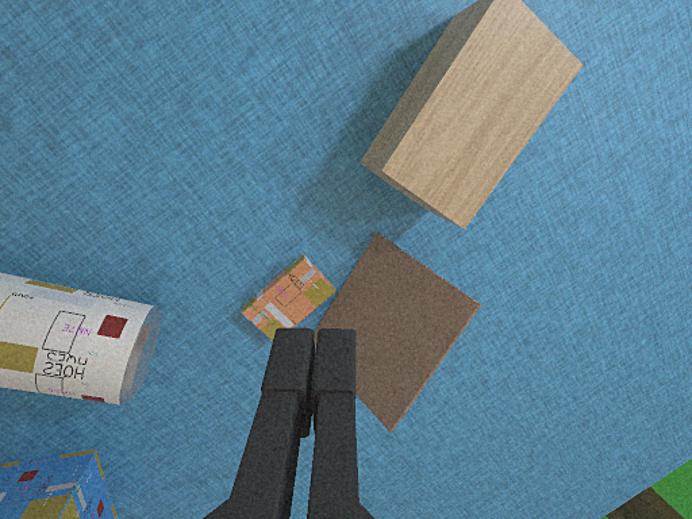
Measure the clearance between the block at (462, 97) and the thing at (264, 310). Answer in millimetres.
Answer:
80mm.
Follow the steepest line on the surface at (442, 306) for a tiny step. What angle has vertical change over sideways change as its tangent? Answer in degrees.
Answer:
56 degrees.
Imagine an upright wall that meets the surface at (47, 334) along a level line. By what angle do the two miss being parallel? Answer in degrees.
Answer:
54 degrees.
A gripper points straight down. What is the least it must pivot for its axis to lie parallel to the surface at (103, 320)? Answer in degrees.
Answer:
29 degrees.
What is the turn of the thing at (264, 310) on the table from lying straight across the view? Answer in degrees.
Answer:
40 degrees.
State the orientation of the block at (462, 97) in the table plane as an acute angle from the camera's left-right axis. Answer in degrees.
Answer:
56 degrees.
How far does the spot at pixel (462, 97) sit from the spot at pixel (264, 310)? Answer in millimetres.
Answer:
196mm.
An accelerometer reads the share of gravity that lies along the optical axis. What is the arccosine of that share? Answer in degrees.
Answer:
21 degrees.
